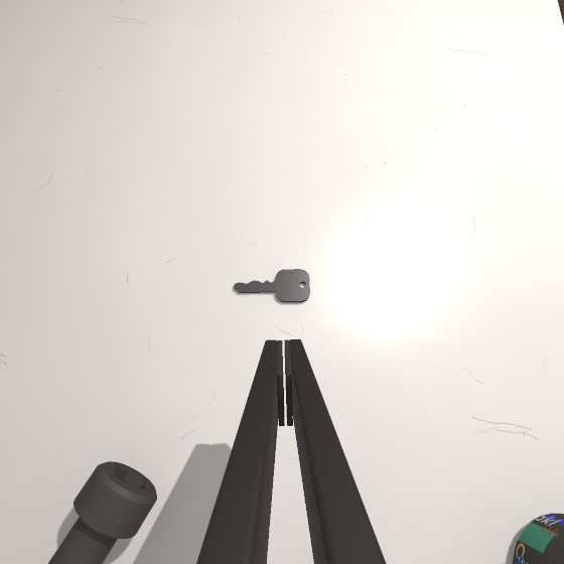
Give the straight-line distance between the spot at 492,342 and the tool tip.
roughly 13.5 centimeters

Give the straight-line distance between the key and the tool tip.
roughly 7.8 centimeters

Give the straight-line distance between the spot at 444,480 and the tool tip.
roughly 11.2 centimeters

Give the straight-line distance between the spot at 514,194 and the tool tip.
roughly 20.6 centimeters

